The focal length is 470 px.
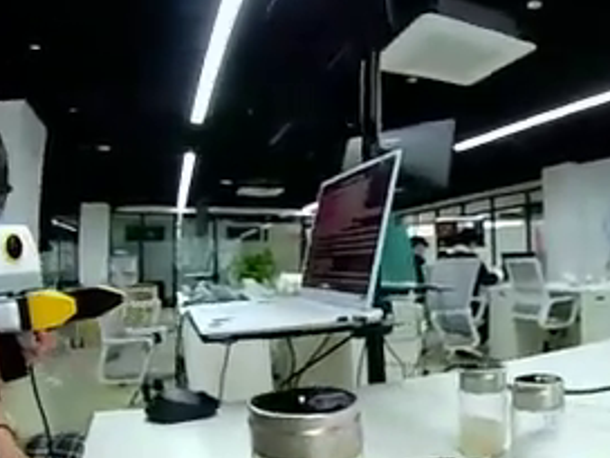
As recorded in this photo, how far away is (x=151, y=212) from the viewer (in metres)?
5.78

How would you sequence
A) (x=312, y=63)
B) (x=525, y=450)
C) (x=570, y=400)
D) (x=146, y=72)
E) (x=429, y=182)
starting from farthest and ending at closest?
(x=146, y=72) > (x=429, y=182) > (x=312, y=63) > (x=570, y=400) > (x=525, y=450)

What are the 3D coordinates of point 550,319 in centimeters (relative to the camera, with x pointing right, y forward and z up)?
(190.9, 330.5, -71.9)

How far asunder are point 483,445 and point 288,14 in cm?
90.4

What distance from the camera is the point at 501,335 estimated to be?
3822 mm

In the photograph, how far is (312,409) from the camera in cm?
20.4

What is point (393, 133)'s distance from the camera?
2.15 m

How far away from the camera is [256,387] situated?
2074 mm

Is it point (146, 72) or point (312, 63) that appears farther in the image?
point (146, 72)

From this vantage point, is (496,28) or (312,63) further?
(496,28)

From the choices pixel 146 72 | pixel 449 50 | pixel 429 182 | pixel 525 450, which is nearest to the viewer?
pixel 525 450

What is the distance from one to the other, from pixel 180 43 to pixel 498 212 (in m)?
4.02

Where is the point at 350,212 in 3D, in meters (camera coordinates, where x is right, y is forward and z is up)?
(0.079, 0.812, 0.029)

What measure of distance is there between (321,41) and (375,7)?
0.19m

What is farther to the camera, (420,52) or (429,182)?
(420,52)

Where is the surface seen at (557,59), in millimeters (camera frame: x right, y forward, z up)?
(2084, 3499, 1537)

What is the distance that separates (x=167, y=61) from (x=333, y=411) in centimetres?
440.4

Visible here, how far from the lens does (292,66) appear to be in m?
0.93

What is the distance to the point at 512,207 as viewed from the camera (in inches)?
206.15

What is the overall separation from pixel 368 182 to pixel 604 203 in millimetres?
4999

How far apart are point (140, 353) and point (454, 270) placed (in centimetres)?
209.8

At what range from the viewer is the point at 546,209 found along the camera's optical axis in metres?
5.03

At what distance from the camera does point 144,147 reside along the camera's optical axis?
19.017 feet
